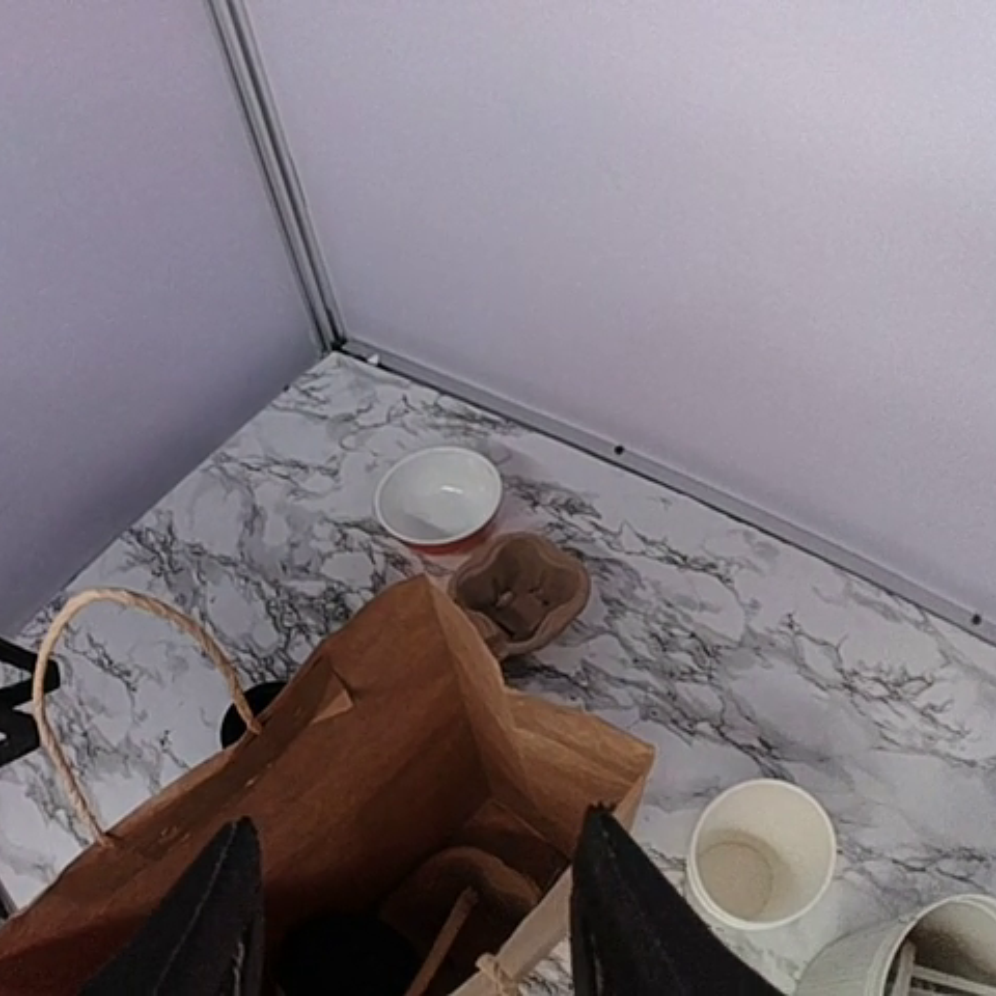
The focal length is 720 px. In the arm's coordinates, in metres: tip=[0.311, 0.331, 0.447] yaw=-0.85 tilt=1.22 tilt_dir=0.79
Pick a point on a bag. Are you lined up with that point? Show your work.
Bag: pixel (395, 768)
Going straight down, the gripper lands at: (492, 950)
Error right in the picture ≈ -0.056 m
Error up in the picture ≈ 0.116 m
Picture right, in the arm's axes = (cos(yaw), sin(yaw)) = (cos(-0.85), sin(-0.85)) = (0.660, -0.751)
Picture up, in the arm's axes = (-sin(yaw), cos(yaw)) = (0.751, 0.660)
Move = error right × picture right + error up × picture up = -0.056 × (0.660, -0.751) + 0.116 × (0.751, 0.660) = (0.050, 0.119) m
Target = tip + move = (0.311, 0.331) + (0.050, 0.119) = (0.361, 0.450) m
Length of the move = √(0.050² + 0.119²) = 0.129 m
Lined up (within 0.02 m)? 0.129 ≥ 0.02, so no
